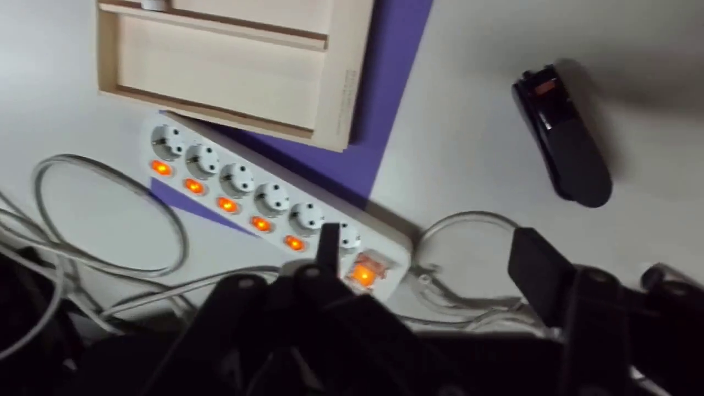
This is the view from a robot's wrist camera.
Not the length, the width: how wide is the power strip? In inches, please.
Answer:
3.1 inches
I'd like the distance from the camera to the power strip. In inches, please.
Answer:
17.2 inches
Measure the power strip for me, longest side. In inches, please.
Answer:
12.4 inches
